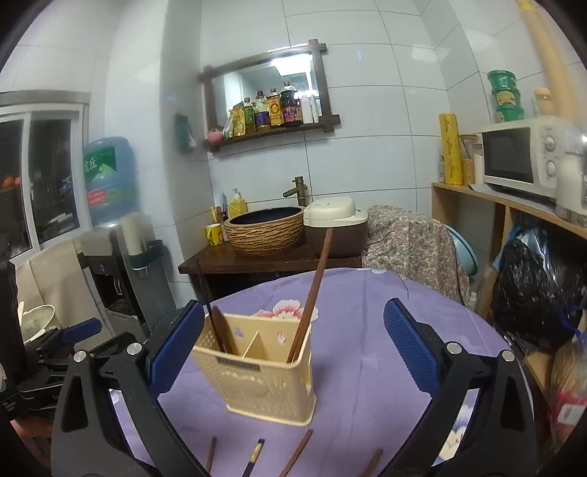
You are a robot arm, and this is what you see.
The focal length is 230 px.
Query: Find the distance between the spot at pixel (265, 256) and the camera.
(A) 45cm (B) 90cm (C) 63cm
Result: (B)
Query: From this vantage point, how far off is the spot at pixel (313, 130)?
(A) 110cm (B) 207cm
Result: (A)
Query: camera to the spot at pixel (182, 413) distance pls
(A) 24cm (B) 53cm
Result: (A)
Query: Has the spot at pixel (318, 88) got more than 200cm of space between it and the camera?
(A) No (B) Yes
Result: (A)
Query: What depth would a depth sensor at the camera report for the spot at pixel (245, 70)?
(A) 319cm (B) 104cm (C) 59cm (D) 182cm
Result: (B)
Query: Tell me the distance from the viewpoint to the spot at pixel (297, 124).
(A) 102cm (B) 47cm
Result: (A)
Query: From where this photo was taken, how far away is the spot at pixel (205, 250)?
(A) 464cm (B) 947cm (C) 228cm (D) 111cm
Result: (D)
